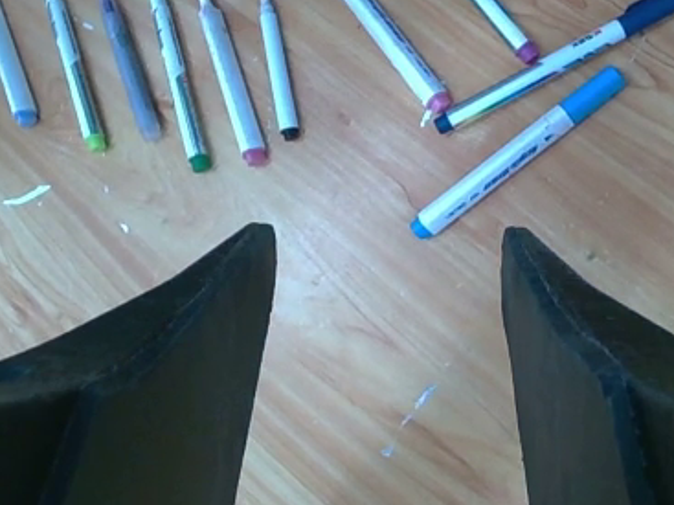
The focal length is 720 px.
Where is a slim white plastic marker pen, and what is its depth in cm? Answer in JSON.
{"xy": [21, 100], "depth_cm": 42.0}
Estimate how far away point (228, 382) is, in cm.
11.3
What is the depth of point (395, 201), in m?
0.360
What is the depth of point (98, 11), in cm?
42.5
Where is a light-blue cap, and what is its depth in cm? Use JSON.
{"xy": [608, 81], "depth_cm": 33.2}
